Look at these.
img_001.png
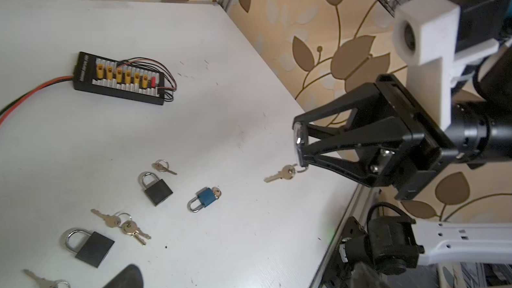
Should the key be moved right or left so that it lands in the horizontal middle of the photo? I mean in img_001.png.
Right
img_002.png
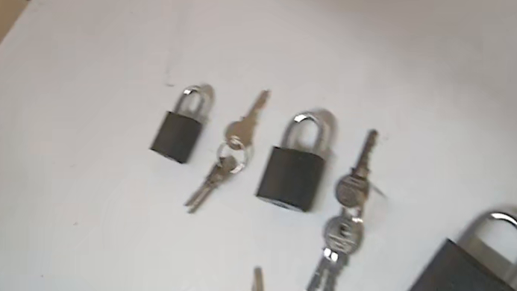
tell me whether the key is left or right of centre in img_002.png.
Right
